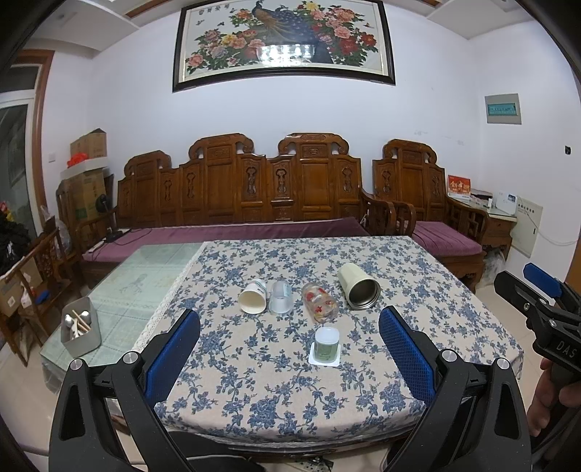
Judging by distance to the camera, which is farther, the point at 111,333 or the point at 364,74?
the point at 364,74

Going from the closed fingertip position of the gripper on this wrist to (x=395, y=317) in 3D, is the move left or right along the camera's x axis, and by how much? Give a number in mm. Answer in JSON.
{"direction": "right", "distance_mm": 51}

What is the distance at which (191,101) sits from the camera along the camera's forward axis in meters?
1.387

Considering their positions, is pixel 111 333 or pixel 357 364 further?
pixel 111 333

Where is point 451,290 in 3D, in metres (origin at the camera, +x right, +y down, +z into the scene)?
(0.522, 0.140, 0.576)

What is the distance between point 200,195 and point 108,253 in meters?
0.828

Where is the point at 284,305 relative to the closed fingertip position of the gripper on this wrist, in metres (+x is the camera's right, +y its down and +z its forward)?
(-0.015, 0.113, 0.415)

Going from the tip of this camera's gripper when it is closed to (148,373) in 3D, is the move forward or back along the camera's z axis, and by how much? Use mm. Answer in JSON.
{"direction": "back", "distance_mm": 70}

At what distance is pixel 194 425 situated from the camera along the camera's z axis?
0.871ft

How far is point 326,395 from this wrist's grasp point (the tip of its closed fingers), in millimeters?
310

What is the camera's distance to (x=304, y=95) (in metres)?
1.397

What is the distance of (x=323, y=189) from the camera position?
158.0 centimetres

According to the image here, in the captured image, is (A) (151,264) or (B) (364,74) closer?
(A) (151,264)

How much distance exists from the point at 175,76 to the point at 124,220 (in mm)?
1355

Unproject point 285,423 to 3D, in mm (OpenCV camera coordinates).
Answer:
(-7, 287, 279)

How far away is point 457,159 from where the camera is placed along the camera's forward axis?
147.6cm

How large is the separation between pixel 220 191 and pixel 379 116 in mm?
1374

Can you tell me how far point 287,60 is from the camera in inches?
49.92

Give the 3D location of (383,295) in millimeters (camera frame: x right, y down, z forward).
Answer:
(268, 140, 594)

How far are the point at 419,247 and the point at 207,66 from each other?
195.0 cm

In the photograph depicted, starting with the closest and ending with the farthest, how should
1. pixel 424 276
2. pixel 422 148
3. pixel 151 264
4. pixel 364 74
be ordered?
pixel 424 276 < pixel 151 264 < pixel 364 74 < pixel 422 148

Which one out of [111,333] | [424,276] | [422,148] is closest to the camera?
[111,333]

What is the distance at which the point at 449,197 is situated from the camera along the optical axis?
58.93 inches

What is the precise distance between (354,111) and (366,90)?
234 millimetres

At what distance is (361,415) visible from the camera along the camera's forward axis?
0.282m

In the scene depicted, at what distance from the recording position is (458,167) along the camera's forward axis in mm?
1492

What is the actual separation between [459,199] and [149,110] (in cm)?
276.7
